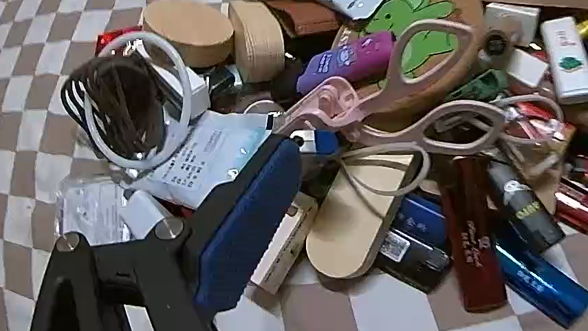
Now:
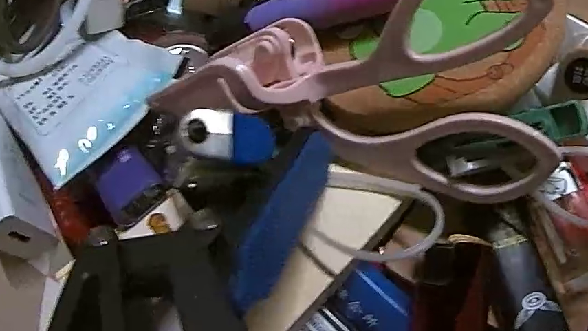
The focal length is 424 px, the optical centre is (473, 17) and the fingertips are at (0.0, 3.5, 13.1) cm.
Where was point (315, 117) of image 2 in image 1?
[362, 129]
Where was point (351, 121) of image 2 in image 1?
[381, 124]
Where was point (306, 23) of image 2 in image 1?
[342, 77]
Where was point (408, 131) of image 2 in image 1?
[416, 122]
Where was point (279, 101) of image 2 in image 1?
[341, 125]
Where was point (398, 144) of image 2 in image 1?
[412, 131]
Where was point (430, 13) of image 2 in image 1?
[410, 53]
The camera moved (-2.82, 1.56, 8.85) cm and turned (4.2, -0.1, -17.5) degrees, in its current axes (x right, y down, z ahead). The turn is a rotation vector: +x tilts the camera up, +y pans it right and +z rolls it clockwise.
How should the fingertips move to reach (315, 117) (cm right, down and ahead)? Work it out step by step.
Same point in image 1: (362, 129)
Lens distortion: too large to triangulate
Estimated depth ≈ 11.2 cm
Right of the camera ≈ -4.5 cm
Down from the camera ≈ 2.8 cm
From the fingertips = (right, down, depth) − fingertips = (-4.5, 2.8, 11.2) − (0.0, 3.5, 13.1) = (-4.5, -0.7, -1.9) cm
Between the fingers? maybe
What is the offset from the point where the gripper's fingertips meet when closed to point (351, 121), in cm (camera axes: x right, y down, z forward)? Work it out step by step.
Same point in image 1: (381, 124)
Lens distortion: too large to triangulate
Estimated depth ≈ 11.6 cm
Right of the camera ≈ -3.5 cm
Down from the camera ≈ 3.0 cm
From the fingertips = (right, down, depth) − fingertips = (-3.5, 3.0, 11.6) − (0.0, 3.5, 13.1) = (-3.5, -0.5, -1.5) cm
Between the fingers? maybe
